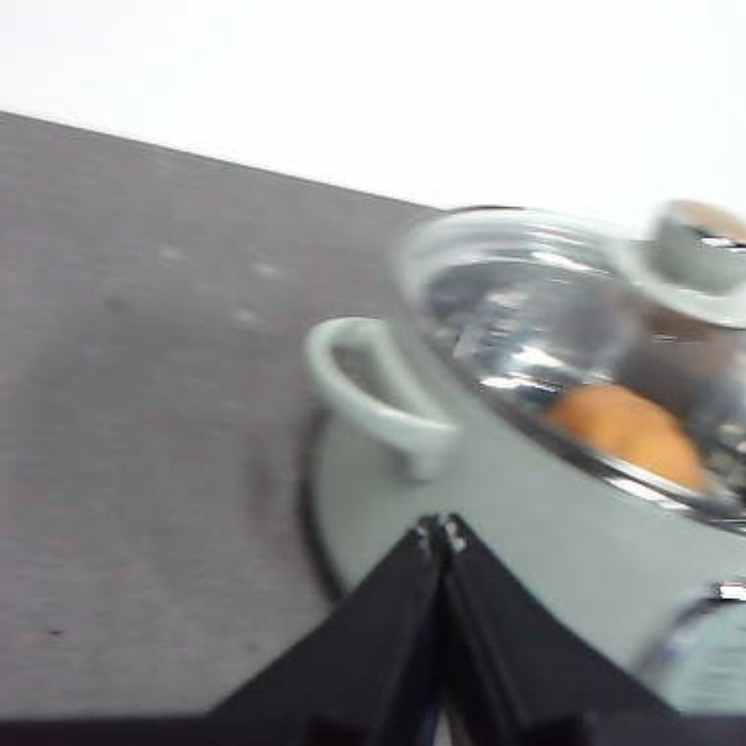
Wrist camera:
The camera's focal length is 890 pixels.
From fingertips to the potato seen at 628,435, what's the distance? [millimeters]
around 248 mm
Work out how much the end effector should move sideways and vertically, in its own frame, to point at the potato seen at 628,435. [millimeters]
right: 78 mm, down: 85 mm
